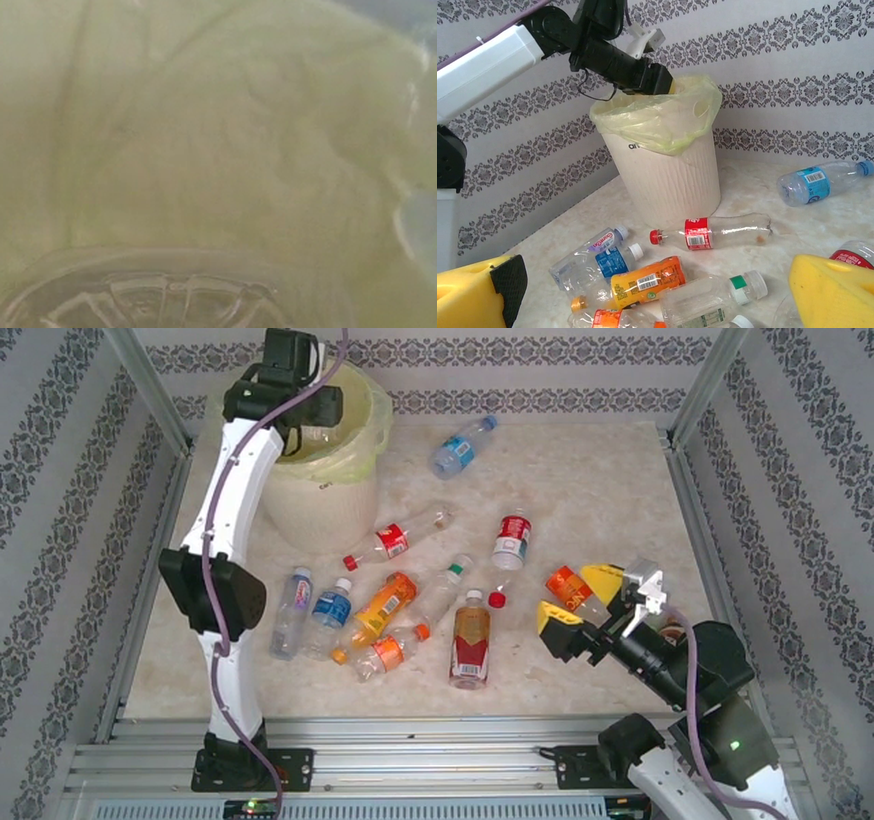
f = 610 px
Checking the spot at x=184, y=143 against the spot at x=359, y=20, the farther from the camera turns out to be the spot at x=184, y=143.
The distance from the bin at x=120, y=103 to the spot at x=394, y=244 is 8.0 cm.
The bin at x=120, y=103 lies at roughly 16.5 cm from the camera.
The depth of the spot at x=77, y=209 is 20.9 cm.
